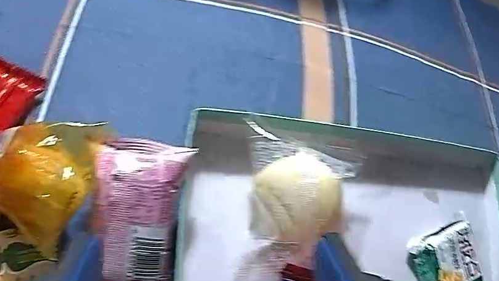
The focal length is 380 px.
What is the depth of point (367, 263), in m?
0.243
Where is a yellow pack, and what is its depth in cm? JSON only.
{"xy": [34, 180], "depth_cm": 16.1}
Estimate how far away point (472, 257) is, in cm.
22.9
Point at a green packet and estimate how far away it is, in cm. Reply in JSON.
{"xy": [447, 265], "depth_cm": 22.3}
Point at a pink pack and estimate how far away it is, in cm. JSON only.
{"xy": [136, 217], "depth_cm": 19.2}
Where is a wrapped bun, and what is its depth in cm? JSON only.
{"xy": [297, 202], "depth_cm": 20.5}
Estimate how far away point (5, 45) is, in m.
0.267
